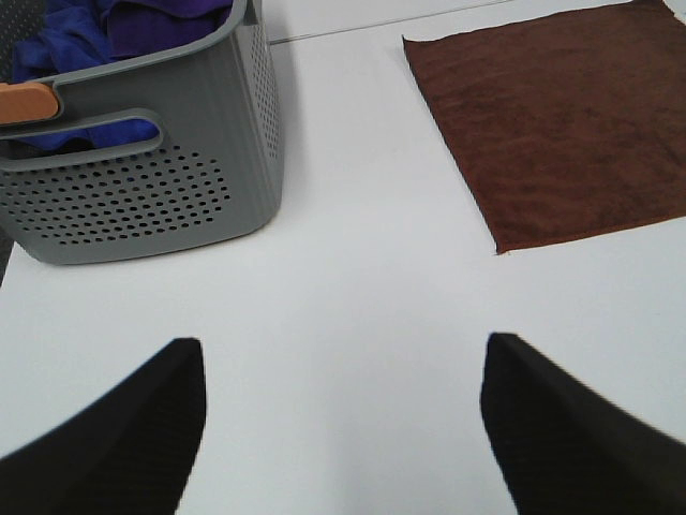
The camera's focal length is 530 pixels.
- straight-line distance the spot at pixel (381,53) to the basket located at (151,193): 0.364 m
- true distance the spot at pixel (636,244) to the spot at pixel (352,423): 0.270 m
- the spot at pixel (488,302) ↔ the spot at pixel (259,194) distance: 0.207 m
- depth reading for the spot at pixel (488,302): 0.412 m
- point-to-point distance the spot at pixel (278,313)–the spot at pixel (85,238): 0.174 m
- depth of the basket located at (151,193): 0.412 m
